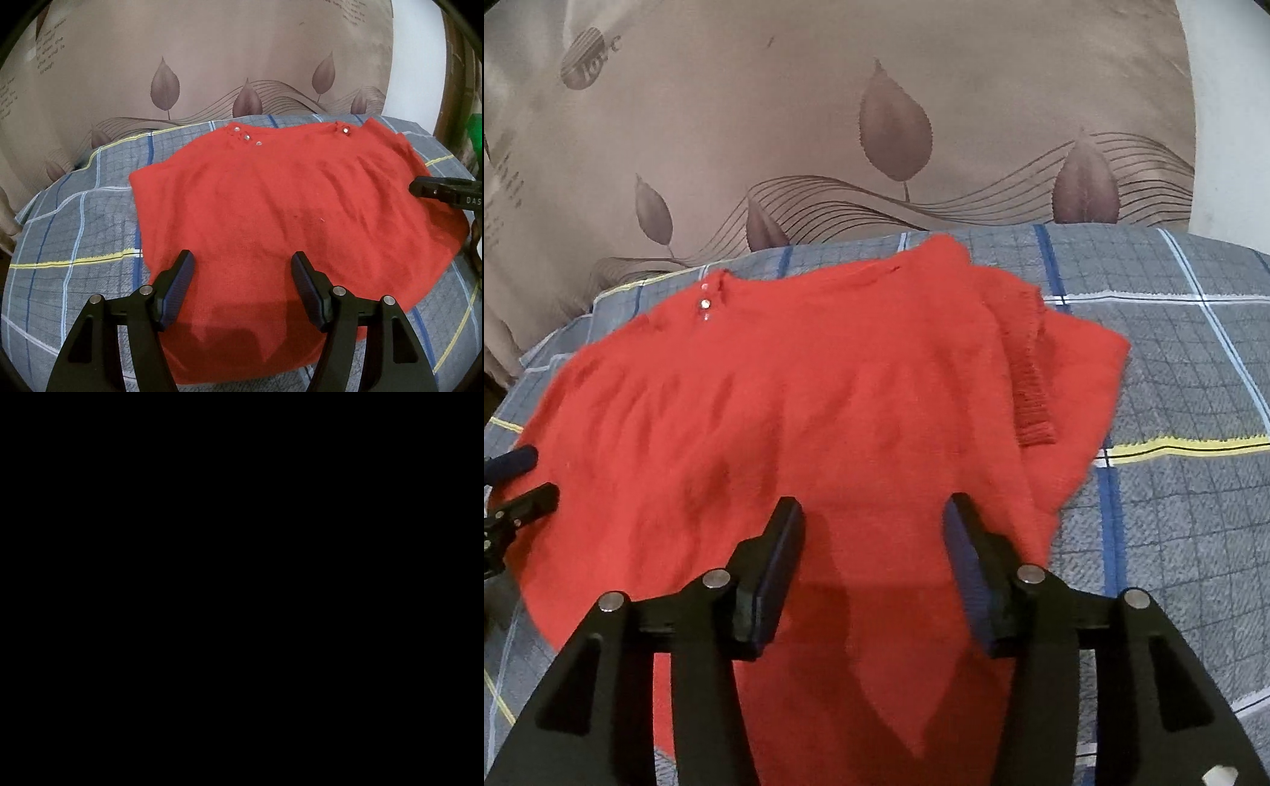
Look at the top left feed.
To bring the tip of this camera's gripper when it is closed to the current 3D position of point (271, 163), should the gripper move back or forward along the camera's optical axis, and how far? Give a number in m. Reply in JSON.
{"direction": "forward", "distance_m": 0.052}

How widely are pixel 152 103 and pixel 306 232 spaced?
12.28 inches

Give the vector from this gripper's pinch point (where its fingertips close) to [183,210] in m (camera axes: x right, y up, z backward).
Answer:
(-0.047, 0.030, -0.015)

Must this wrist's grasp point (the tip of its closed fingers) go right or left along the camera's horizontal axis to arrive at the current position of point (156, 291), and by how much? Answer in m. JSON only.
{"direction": "left", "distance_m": 0.040}

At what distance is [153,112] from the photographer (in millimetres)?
275

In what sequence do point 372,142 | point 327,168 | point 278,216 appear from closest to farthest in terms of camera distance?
point 278,216, point 327,168, point 372,142

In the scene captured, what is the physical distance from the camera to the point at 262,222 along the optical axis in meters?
0.138

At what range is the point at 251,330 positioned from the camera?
93 millimetres

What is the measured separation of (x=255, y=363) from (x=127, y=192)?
22.8cm

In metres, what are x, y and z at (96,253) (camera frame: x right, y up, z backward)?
(-0.153, -0.052, -0.147)

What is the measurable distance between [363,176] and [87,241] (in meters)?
0.320

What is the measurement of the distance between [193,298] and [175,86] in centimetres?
31.1

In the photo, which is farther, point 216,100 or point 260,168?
point 216,100

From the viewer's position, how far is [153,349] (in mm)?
43

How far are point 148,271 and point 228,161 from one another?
0.129m

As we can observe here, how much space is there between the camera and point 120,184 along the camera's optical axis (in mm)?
220

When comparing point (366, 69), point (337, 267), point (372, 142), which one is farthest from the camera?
point (366, 69)

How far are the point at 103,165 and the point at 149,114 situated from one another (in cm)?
12.0

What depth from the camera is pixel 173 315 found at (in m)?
0.074

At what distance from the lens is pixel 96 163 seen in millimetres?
247

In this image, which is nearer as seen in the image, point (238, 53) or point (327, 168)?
point (327, 168)

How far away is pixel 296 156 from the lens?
19.3 cm

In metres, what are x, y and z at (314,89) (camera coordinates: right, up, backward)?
(0.140, 0.223, -0.290)

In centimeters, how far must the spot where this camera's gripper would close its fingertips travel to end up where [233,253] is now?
0.8

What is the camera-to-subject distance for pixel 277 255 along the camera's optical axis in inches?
4.84

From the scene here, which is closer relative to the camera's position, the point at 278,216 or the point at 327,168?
the point at 278,216

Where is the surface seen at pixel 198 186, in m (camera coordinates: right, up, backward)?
(-0.039, 0.015, -0.161)
